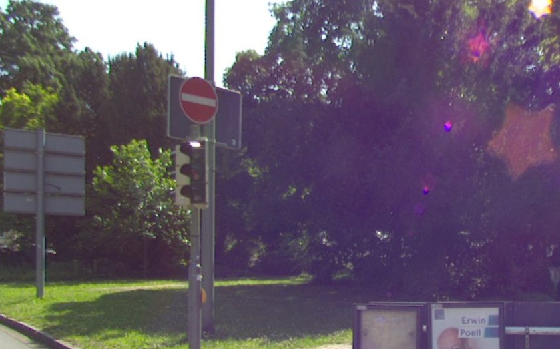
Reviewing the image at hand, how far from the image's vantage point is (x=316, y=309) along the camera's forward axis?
16.4 metres

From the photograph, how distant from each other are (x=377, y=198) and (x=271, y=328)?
600 centimetres

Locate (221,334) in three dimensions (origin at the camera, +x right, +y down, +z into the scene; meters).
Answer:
(-1.02, 2.78, 12.03)

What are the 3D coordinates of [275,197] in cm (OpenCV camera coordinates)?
(-7, 75, 2257)

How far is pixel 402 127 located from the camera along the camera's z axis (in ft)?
50.5

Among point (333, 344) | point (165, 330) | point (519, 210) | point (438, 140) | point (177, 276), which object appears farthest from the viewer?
point (177, 276)

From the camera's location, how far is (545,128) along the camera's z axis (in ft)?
61.7

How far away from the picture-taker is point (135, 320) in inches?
585

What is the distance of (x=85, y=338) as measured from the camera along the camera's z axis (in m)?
12.6

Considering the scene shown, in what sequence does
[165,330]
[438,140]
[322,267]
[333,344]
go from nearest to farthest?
[333,344] < [165,330] < [438,140] < [322,267]

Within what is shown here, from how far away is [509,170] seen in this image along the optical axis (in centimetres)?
1783

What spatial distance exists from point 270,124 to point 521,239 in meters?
8.21

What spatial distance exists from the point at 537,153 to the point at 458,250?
13.5 ft

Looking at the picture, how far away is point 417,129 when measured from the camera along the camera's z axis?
53.0ft

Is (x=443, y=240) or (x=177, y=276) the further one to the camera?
(x=177, y=276)

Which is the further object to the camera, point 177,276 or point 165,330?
point 177,276

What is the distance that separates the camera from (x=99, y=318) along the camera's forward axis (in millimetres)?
15589

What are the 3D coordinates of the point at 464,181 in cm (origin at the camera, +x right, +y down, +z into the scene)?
(482, 13, 1698)

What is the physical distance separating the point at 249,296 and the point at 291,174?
4.16 meters

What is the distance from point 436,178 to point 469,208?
1.15 metres

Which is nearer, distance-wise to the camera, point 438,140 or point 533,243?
point 438,140

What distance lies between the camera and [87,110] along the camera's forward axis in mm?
37216

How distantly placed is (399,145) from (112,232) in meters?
18.0
